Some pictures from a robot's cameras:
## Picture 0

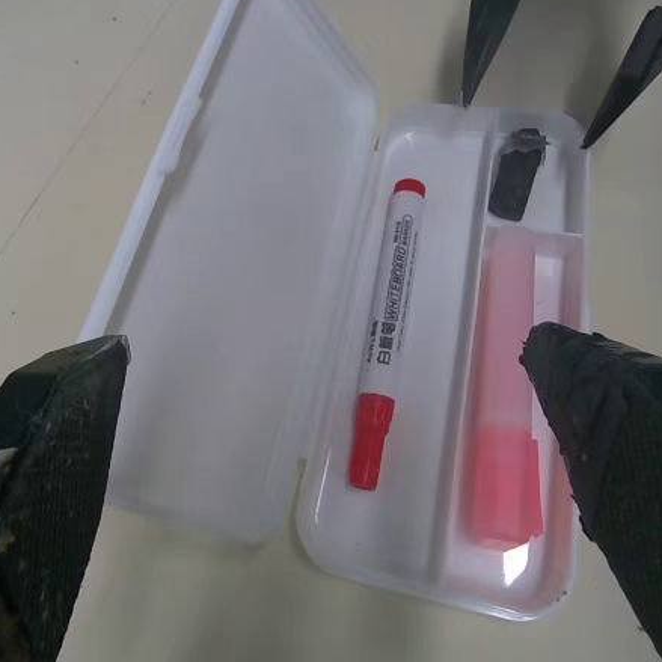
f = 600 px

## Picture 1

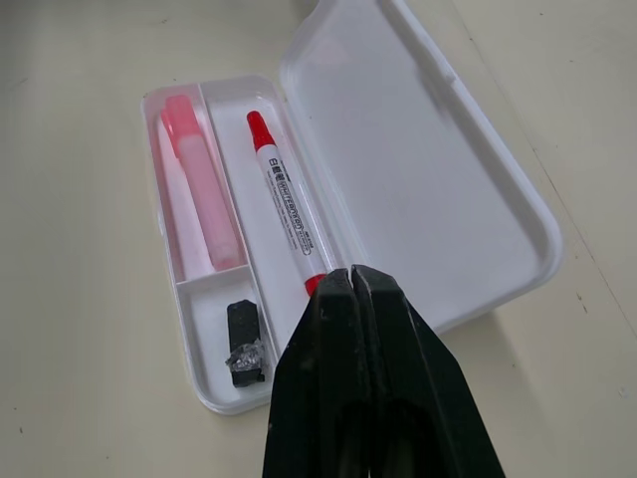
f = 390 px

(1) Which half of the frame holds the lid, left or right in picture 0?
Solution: left
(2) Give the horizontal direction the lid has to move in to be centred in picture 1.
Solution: left
